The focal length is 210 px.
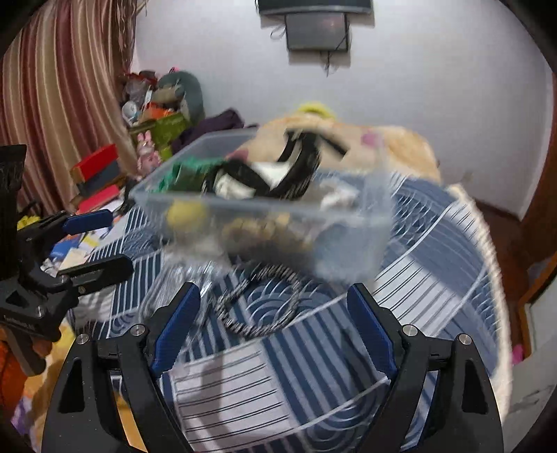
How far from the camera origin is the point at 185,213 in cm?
18.1

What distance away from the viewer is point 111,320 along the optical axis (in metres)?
0.167

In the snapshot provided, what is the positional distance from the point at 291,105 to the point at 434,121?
41.27 inches

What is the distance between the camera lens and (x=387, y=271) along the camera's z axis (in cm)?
16.7

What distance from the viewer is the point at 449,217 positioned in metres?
0.172

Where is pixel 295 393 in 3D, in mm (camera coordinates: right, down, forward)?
(14, 102, 108)

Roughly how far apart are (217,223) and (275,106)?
1533mm

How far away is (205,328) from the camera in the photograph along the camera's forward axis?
15.5 centimetres

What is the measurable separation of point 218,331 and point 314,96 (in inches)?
60.73

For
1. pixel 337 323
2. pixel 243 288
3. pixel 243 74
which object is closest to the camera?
pixel 337 323

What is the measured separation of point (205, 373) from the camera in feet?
0.412

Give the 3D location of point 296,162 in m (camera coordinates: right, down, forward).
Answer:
(0.017, -0.050, 0.152)

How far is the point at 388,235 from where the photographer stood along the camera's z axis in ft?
0.370

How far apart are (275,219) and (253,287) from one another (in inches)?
2.65

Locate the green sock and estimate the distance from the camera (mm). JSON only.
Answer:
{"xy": [188, 173], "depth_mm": 193}

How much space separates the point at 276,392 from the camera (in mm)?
109

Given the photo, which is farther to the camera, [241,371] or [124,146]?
[124,146]

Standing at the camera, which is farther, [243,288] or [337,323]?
[243,288]
